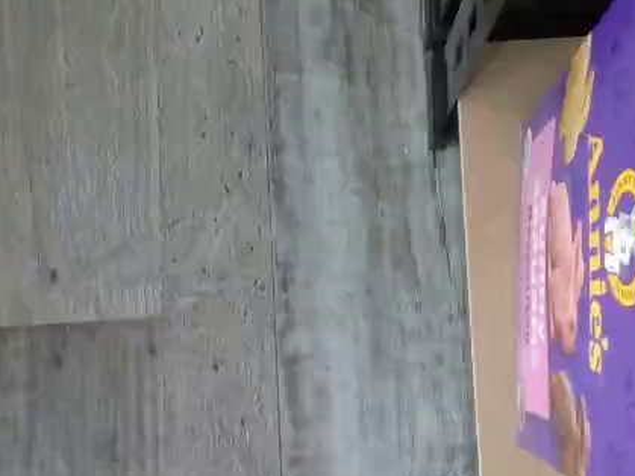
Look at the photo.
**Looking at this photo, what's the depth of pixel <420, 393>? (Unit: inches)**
17.9 in.

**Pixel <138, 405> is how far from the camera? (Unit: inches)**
18.1 in.

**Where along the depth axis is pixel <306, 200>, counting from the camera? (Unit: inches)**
18.4 in.

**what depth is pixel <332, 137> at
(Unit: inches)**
18.6 in.

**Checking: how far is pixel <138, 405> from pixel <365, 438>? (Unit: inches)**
4.5 in.

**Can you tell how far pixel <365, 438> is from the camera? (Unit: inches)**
17.9 in.

